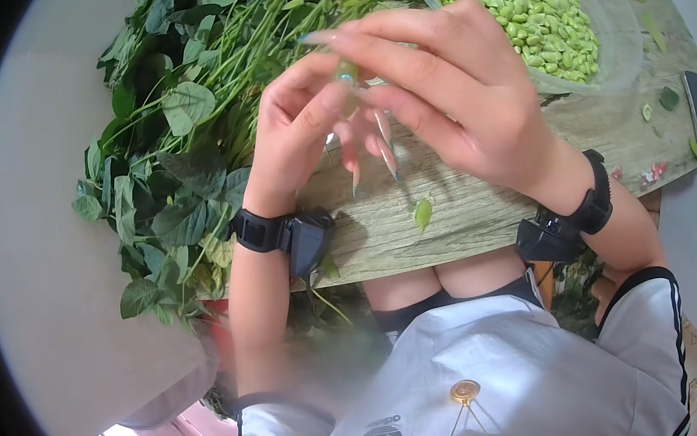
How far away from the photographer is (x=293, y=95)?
6.37 inches

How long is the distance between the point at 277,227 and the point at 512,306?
376 millimetres

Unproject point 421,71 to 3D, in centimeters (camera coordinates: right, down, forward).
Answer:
(2.7, -5.7, 8.7)

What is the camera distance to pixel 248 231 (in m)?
0.22

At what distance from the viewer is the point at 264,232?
0.734ft

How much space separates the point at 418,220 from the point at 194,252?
0.30 m

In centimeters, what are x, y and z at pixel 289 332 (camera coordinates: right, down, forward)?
(-24.5, 46.1, 96.1)

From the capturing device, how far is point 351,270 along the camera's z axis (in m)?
0.27

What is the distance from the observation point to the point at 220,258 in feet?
1.01

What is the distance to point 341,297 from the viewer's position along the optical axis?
0.96 m

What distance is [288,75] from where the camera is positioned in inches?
6.02

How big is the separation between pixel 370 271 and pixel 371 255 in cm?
1.8

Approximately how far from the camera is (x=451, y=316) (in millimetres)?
370

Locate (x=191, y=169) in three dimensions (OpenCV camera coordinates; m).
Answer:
(-0.182, -0.052, 0.257)

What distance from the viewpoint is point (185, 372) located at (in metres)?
0.43

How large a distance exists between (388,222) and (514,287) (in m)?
0.30

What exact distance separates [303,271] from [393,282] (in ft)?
0.71
